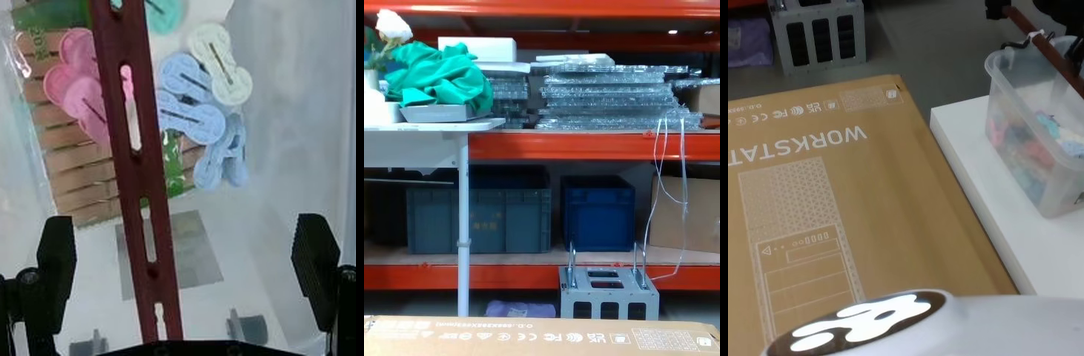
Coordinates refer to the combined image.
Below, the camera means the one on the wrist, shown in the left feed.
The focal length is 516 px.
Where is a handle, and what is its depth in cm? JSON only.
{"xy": [122, 61], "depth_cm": 17.4}
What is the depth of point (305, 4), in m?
0.319
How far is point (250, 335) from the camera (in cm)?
27.6
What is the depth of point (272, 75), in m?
0.340
